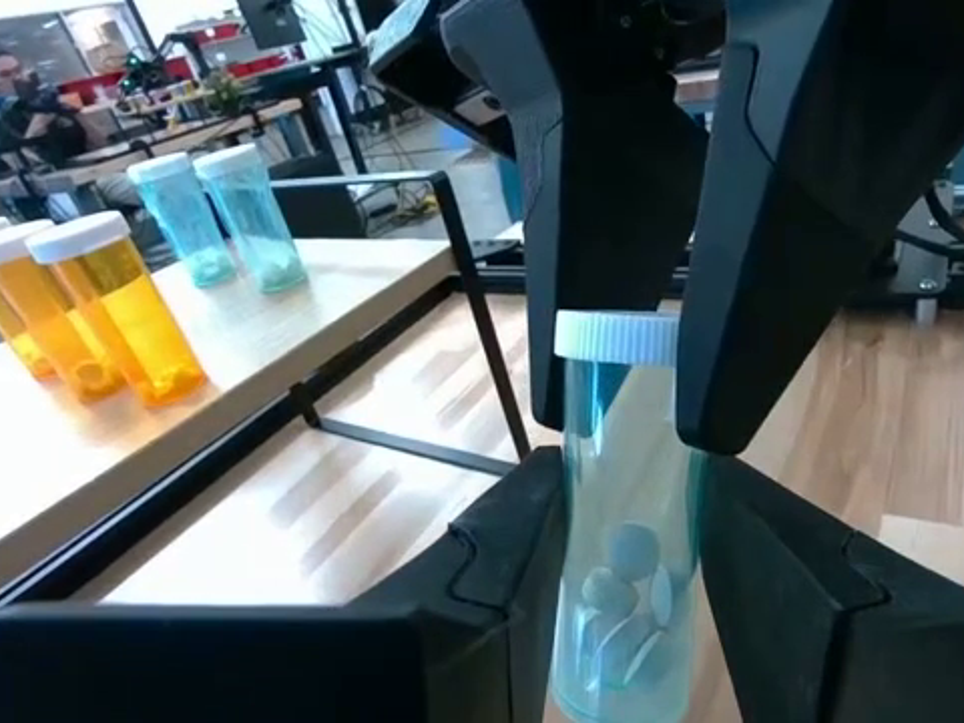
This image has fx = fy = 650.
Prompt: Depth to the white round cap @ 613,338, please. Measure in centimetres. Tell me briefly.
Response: About 8.7 centimeters.

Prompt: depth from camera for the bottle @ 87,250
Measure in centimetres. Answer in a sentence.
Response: Its depth is about 19.8 centimeters.

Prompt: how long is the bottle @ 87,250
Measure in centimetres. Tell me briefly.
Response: Looks like 6.4 centimeters.

